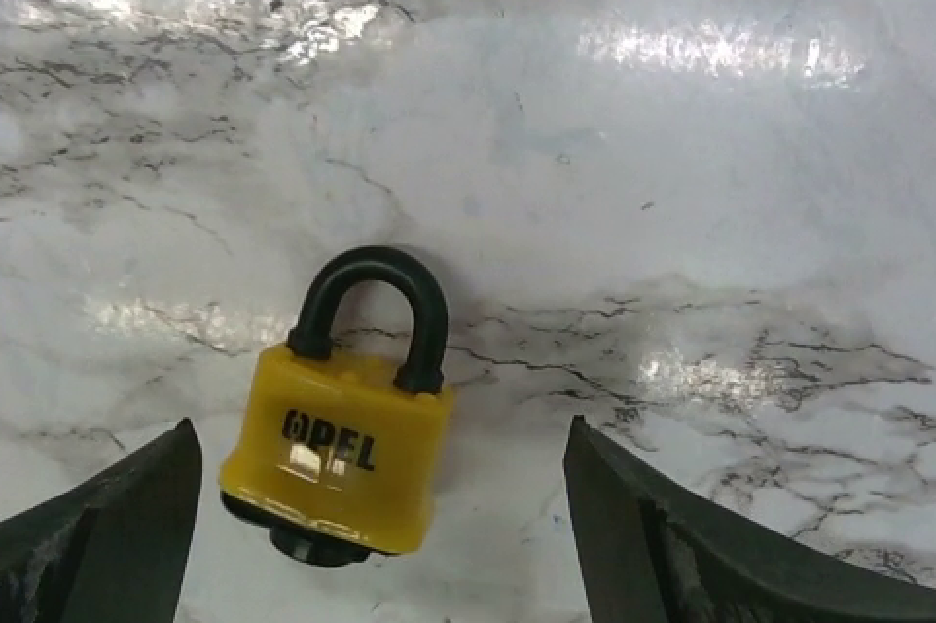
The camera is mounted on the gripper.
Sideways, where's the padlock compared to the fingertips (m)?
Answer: 0.011 left
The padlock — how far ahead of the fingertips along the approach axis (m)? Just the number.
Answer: 0.006
